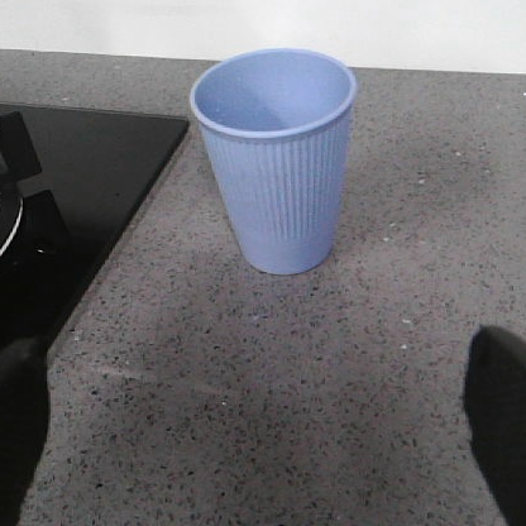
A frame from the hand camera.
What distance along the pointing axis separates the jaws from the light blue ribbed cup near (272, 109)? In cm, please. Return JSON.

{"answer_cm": 24.5}

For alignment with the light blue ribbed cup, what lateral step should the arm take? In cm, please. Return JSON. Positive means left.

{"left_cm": -0.9}

